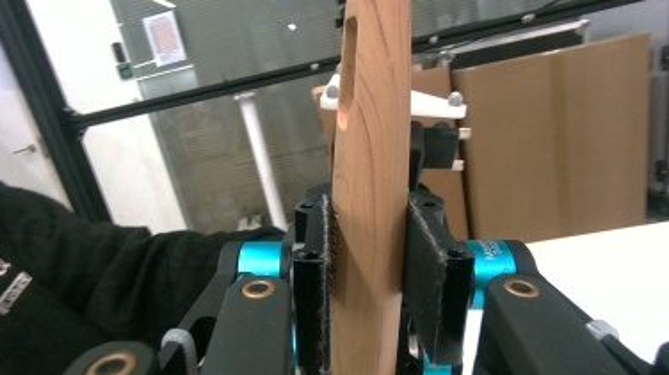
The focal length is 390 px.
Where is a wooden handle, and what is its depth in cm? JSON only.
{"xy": [370, 151], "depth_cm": 9.3}
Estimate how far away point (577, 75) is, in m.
1.598
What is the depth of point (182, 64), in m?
2.538
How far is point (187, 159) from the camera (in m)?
2.567
